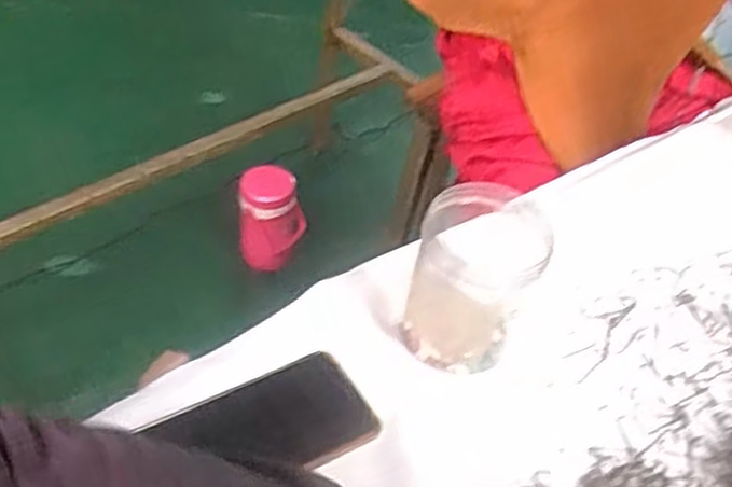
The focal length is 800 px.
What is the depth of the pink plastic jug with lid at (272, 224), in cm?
167.0
